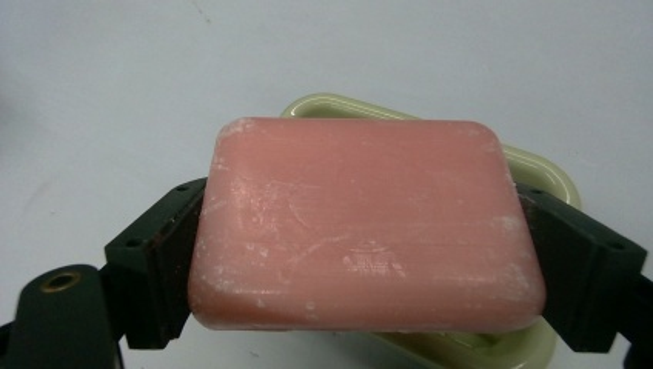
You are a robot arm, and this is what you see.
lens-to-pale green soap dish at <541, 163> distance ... 125 mm.
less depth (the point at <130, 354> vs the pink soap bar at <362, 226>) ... The pink soap bar at <362, 226>.
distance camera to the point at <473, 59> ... 191 mm.
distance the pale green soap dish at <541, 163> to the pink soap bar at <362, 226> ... 93 mm.
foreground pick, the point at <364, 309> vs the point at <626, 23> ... The point at <364, 309>.
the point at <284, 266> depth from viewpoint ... 65 mm.
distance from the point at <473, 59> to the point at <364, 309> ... 178 mm.
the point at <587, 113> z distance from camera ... 168 mm.
